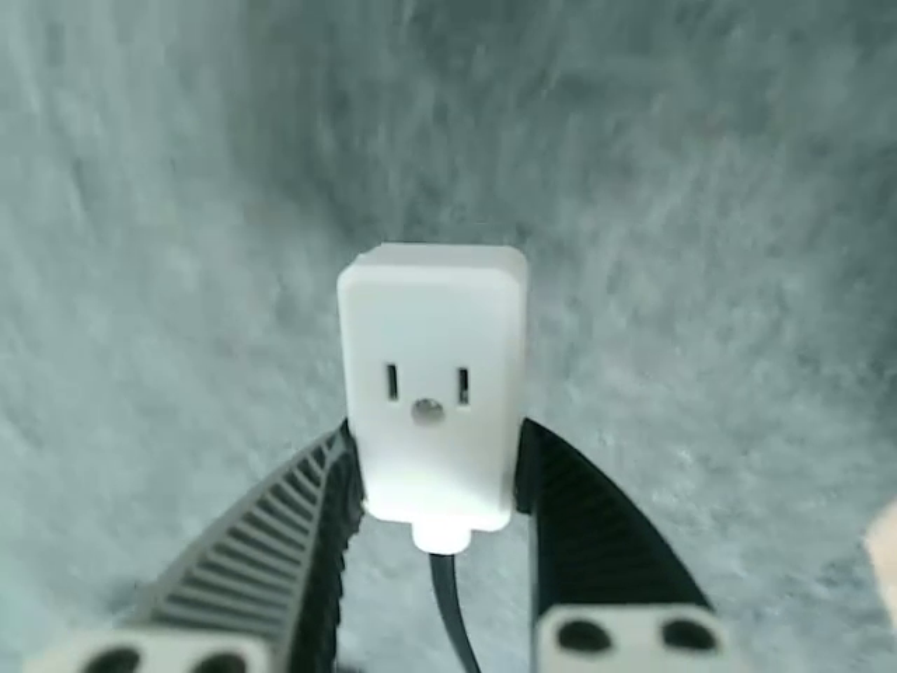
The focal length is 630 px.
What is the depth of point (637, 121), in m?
0.14
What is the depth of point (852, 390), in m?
0.16
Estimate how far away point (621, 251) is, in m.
0.16
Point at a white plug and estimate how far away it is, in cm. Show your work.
Position in the image: (430, 314)
Edges: (348, 398), (522, 398)
Size in pixels = 522 - 348 = 174 px
True size: about 3.0 cm
Depth = focal length * true size / size in pixels = 630 * 3.0 / 174 = 10.9 cm
